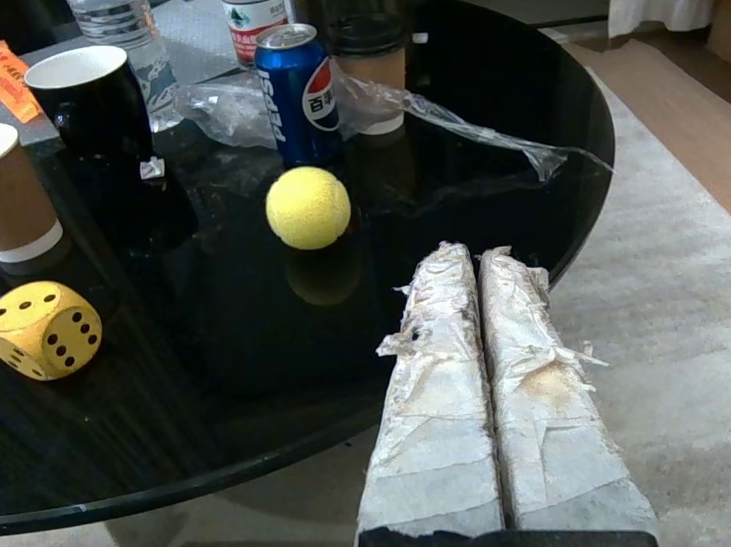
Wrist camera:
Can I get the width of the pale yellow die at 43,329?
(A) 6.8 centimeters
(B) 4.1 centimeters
A
